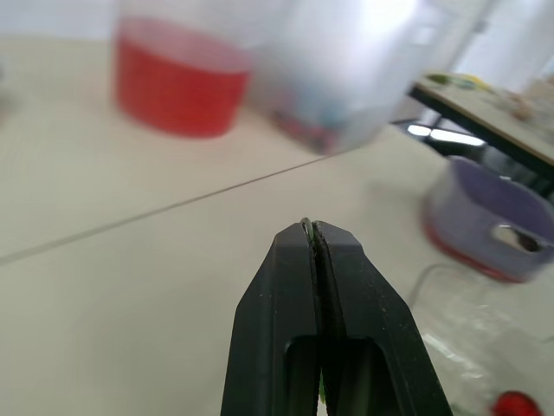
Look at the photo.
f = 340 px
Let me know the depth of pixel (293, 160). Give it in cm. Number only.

46.7

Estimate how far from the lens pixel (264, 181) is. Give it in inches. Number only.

15.8

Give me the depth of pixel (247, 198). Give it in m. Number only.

0.364

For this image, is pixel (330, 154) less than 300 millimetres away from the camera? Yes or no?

no

